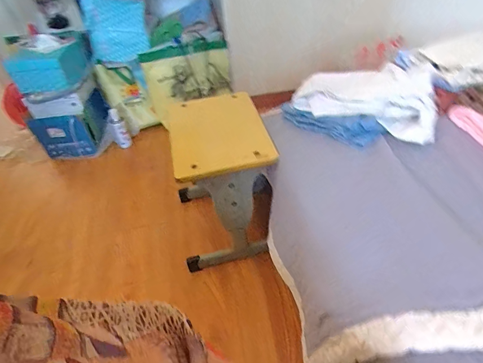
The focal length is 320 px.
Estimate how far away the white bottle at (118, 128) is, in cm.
140.9
